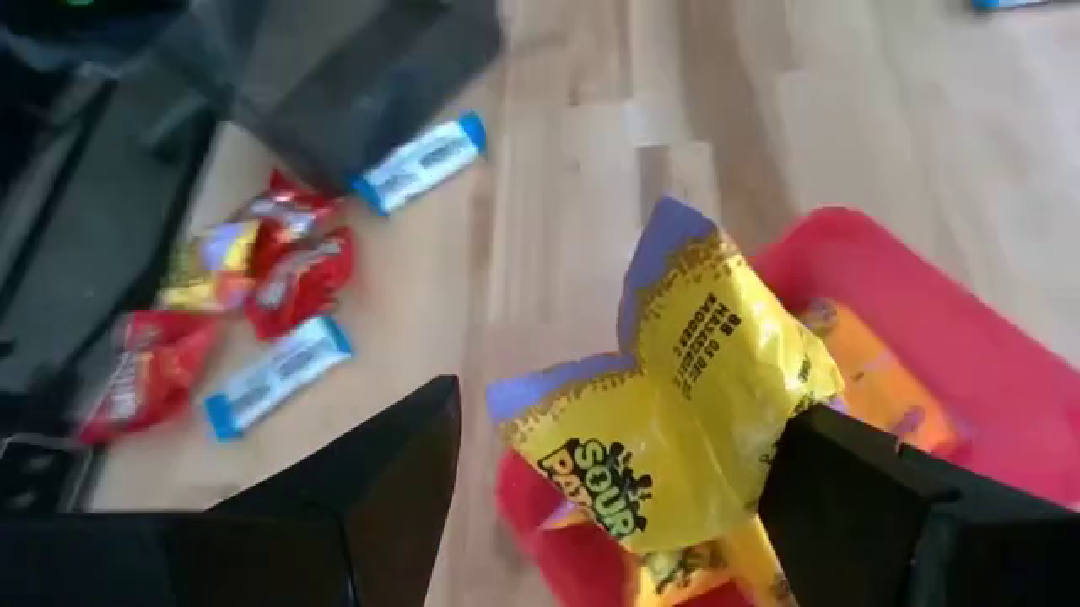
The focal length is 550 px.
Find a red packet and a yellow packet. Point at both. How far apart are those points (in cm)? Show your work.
Red packet: pixel (309, 275), depth ~ 31.6 cm
Yellow packet: pixel (647, 424), depth ~ 9.5 cm
Offset across the image ~ 16.1 cm
Depth offset = 31.6 - 9.5 = 22.1 cm
Total distance = sqrt(offset across the image**2 + depth offset**2) = sqrt(16.1**2 + 22.1**2) = 27.3 cm
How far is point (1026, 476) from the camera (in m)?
0.196
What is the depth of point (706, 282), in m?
0.087
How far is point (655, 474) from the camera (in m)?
0.094
